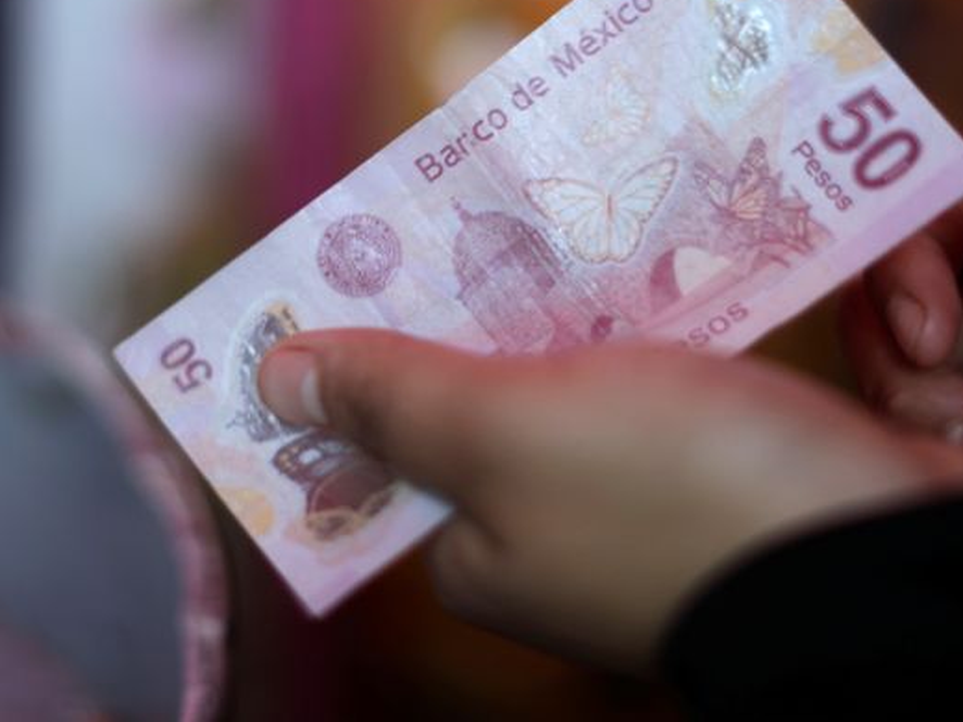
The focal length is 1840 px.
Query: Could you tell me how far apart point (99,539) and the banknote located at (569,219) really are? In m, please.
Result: 0.106
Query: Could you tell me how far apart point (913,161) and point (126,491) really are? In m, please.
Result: 0.144
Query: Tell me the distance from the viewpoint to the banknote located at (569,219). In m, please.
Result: 0.294
